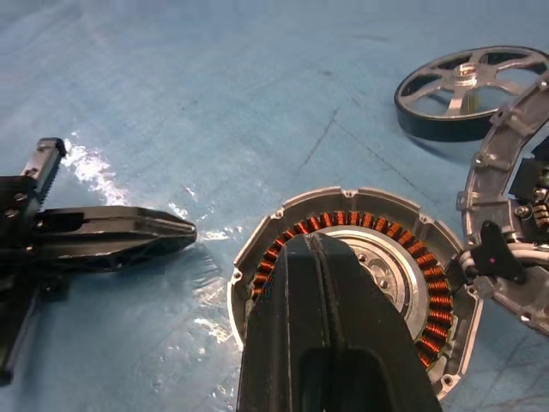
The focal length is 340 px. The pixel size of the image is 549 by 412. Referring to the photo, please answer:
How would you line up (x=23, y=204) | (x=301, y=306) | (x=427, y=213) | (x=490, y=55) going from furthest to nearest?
1. (x=490, y=55)
2. (x=427, y=213)
3. (x=23, y=204)
4. (x=301, y=306)

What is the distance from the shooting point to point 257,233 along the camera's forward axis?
15.3cm

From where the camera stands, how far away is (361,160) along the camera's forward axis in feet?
0.713

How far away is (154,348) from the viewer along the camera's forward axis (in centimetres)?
16.3

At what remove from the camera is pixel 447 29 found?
0.299 m

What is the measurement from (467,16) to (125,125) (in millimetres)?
319

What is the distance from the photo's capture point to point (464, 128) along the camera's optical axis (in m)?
0.191

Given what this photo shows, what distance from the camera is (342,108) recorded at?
249mm

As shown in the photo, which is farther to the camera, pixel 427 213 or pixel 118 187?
pixel 118 187

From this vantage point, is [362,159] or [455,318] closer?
[455,318]

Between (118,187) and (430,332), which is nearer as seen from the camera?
(430,332)

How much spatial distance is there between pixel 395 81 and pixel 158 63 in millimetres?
219

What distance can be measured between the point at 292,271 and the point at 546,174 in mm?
101

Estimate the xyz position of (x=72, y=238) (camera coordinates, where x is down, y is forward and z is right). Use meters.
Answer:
(0.015, 0.165, -0.097)

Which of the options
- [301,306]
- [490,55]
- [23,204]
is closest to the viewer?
[301,306]

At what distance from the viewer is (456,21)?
11.99 inches

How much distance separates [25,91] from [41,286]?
256 millimetres

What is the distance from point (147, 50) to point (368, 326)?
0.370 m

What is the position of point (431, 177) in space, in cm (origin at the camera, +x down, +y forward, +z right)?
(-1.7, 20.1, 9.7)

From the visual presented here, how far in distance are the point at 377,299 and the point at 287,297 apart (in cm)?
1.9

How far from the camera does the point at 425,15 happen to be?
0.318m

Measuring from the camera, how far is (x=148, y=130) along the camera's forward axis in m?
0.266

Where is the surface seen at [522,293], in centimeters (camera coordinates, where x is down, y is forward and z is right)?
(2.9, 11.1, 8.4)
